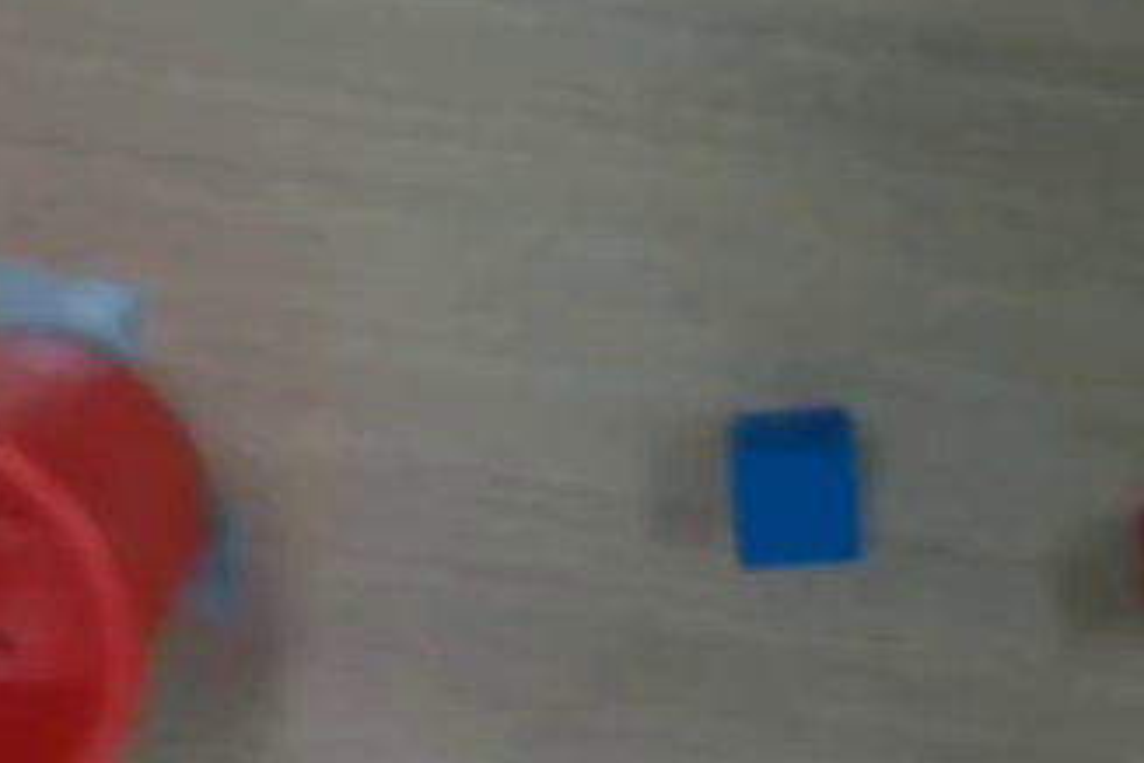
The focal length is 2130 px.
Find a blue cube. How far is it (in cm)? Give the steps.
Position in the image: (795, 484)
Opposite edges: (730, 490), (863, 485)
Apparent size = √((863 − 730)² + (490 − 485)²) = 133 px
Real size ≈ 2.7 cm
Depth = focal length × real size / apparent size = 2130 × 2.7 / 133 = 43.2 cm
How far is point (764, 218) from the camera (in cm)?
45.1
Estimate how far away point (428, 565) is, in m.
0.467
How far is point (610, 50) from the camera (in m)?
0.443
